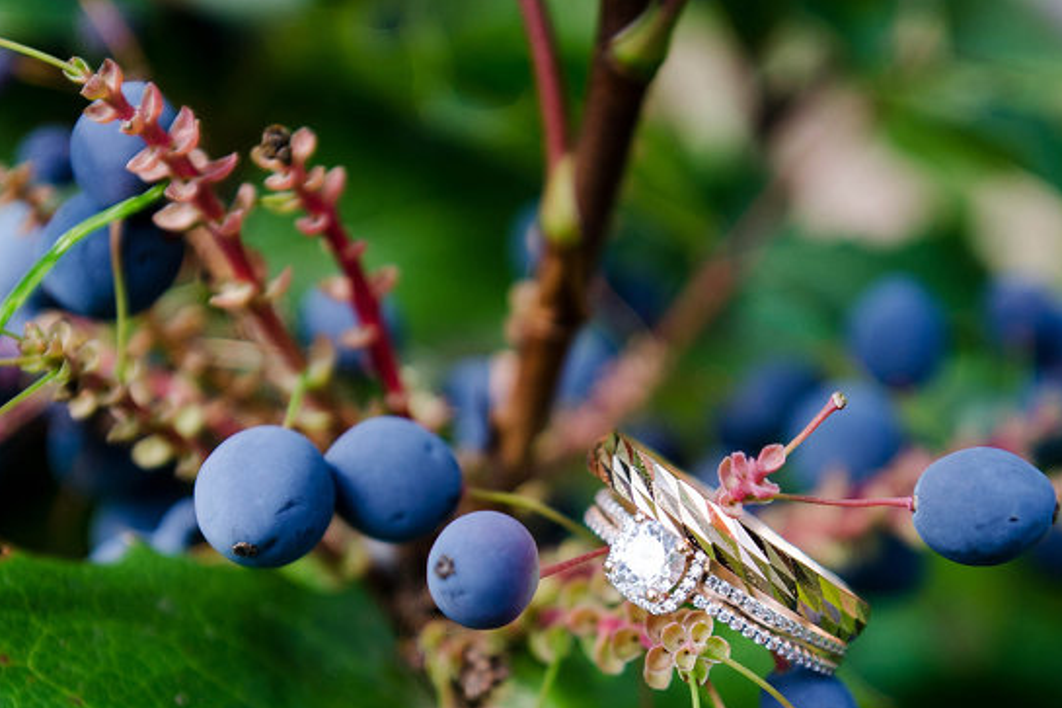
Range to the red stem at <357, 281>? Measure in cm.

Roughly 12.7 centimetres

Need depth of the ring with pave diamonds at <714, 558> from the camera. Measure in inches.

Roughly 4.4 inches

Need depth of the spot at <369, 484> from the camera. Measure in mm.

Roughly 120 millimetres

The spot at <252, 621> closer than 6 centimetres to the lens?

No

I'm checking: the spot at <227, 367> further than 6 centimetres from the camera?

Yes

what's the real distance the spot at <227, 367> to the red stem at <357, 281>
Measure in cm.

Roughly 1.5 centimetres

